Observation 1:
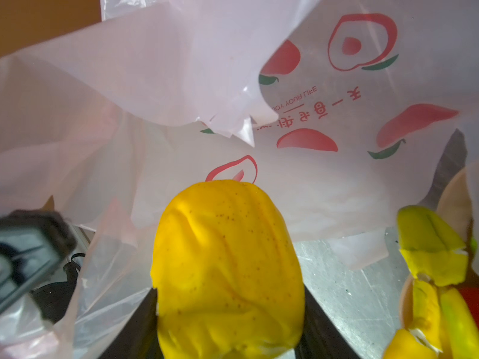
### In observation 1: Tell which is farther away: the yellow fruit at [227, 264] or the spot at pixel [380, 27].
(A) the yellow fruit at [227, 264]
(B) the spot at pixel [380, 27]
(B) the spot at pixel [380, 27]

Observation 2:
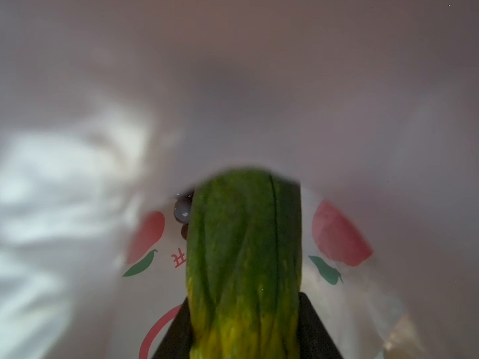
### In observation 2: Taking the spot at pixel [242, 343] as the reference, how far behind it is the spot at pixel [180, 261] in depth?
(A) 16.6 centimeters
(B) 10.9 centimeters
(A) 16.6 centimeters

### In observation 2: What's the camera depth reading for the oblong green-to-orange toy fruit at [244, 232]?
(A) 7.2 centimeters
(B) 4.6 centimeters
(A) 7.2 centimeters

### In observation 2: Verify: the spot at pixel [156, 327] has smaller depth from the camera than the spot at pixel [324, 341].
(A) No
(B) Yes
(A) No

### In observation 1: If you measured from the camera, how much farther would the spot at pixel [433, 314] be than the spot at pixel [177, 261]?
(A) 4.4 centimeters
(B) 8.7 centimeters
(A) 4.4 centimeters

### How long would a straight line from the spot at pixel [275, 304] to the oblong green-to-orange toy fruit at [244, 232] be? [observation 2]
2.2 centimeters

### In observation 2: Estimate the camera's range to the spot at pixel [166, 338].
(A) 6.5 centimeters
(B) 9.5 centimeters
(A) 6.5 centimeters

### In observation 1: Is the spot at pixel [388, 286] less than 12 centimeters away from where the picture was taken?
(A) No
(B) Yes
(A) No

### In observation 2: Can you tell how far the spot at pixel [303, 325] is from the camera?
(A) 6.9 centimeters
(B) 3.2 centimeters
(A) 6.9 centimeters

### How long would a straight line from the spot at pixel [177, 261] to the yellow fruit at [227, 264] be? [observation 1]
1.8 centimeters

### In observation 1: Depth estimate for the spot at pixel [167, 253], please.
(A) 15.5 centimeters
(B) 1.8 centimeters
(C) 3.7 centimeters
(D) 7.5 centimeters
(D) 7.5 centimeters

